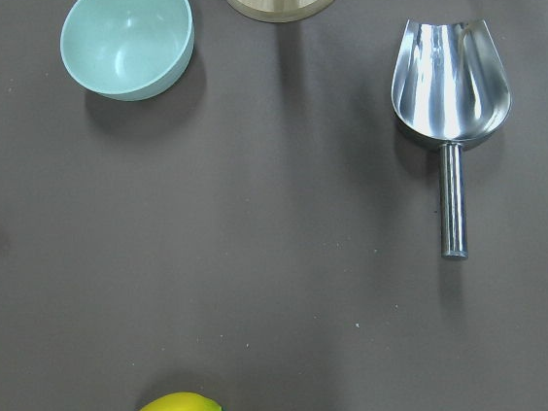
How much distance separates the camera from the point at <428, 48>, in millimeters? About 415 millimeters.
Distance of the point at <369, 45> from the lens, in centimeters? About 44.5 centimeters.
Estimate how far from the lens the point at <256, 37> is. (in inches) About 18.4 inches.
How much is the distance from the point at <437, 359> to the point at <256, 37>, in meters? About 0.352 meters.
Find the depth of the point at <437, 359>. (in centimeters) About 37.2 centimeters.
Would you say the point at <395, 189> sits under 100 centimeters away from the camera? Yes.
